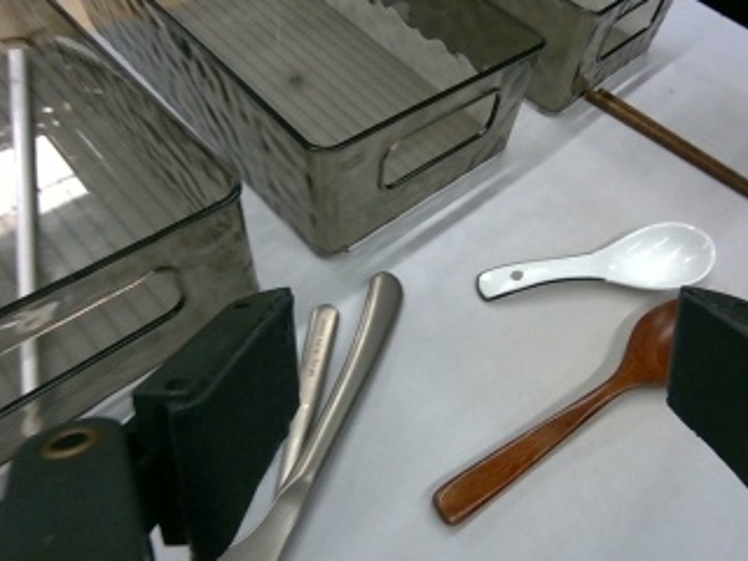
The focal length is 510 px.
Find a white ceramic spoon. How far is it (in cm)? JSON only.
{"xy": [662, 258], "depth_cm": 28.3}
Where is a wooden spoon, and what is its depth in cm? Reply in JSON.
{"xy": [466, 494], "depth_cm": 20.7}
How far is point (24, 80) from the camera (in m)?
0.292
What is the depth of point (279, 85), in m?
0.329
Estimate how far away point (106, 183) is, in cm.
26.6
